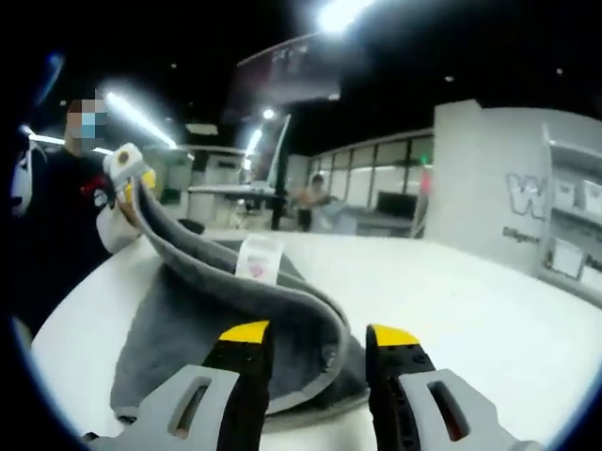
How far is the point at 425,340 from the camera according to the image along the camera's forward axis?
6.70 inches

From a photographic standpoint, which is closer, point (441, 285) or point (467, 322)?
point (467, 322)

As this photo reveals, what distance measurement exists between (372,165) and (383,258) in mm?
3629

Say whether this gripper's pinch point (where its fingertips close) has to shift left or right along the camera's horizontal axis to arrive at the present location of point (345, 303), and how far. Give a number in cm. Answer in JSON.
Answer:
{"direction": "right", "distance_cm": 2.8}

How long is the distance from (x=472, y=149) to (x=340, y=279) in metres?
2.704

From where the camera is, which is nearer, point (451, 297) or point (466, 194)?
point (451, 297)

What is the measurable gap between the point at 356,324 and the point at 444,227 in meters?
2.617

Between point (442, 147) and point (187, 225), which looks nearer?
point (187, 225)

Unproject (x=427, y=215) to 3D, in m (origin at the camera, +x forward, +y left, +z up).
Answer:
(2.407, -1.530, 0.254)

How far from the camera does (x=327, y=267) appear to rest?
37.5 centimetres

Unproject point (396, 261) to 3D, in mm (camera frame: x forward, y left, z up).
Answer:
(472, -206, -69)

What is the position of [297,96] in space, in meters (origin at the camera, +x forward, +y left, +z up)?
(0.536, 0.056, 0.449)

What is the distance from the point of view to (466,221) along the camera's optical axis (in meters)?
1.978

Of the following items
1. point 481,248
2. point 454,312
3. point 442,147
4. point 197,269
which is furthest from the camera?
point 442,147

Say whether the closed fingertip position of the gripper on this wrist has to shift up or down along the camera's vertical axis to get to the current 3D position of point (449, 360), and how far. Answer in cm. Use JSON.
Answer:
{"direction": "down", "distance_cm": 6.9}

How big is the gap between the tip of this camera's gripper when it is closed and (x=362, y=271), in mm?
264

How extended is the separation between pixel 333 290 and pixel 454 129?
9.496 ft

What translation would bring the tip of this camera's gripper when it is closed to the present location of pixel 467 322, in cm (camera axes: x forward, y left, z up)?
(7.0, -20.0, -6.8)

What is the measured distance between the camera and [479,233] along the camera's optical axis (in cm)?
184.1

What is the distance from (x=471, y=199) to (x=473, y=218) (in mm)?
235

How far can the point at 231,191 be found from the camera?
1.746ft

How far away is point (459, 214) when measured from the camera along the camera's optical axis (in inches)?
80.46

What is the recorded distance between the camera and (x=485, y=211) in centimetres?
174.9

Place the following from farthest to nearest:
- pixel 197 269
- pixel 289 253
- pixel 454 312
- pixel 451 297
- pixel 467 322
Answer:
pixel 289 253, pixel 451 297, pixel 454 312, pixel 467 322, pixel 197 269

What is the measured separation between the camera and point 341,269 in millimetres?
376

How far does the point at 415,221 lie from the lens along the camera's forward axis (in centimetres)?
250.3

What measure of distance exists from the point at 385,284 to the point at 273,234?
14.86 inches
